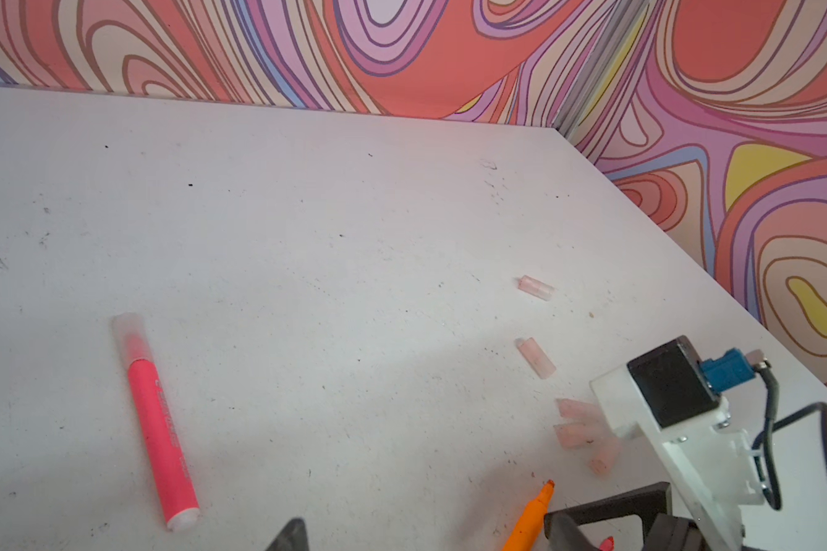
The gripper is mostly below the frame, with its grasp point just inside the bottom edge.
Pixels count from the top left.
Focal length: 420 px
What advance is still needed to bring the fingertips level with the pink pen at pixel (171, 474)?
[a] 18.0 centimeters [b] 9.9 centimeters
Answer:
[b] 9.9 centimeters
what's the side-to-side gap from the fingers to the translucent cap at pixel (130, 322)
[a] 19.9 centimeters to the right [b] 19.9 centimeters to the left
Answer:
[b] 19.9 centimeters to the left
How far into the scene is the translucent cap at pixel (130, 322), counting from the camera?
[a] 10.7 centimeters [b] 27.7 centimeters [c] 17.2 centimeters
Answer:
[b] 27.7 centimeters
How far do the fingertips need to slide left or right to match up with the pink pen at pixel (171, 474)?
[a] 13.8 centimeters to the right [b] 13.8 centimeters to the left
Answer:
[b] 13.8 centimeters to the left
